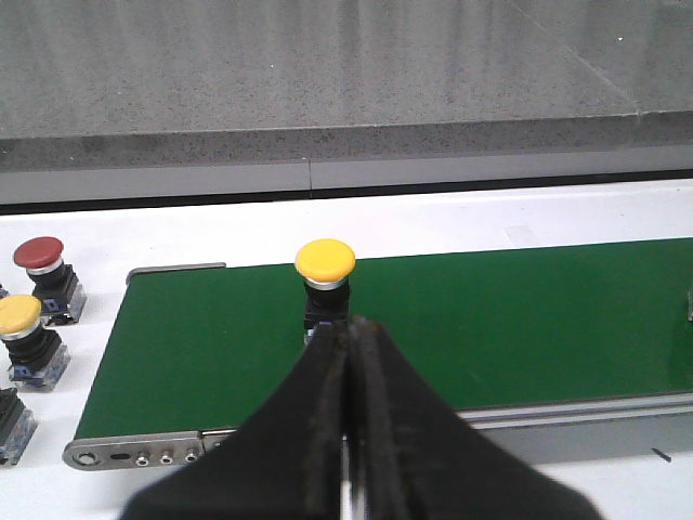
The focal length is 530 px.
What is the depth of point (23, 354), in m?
0.403
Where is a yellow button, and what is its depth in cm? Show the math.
Pixel: (326, 259)
Endpoints: (296, 260), (354, 260)
Size in pixels = 354 - 296 = 58 px
Real size ≈ 3.8 cm
Depth = focal length × real size / size in pixels = 530 × 3.8 / 58 = 34.7 cm
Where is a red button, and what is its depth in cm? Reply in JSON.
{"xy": [37, 254], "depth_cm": 44.3}
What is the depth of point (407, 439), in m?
0.070
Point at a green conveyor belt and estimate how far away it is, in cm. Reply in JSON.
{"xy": [578, 322], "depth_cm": 38.5}
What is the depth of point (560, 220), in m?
0.605
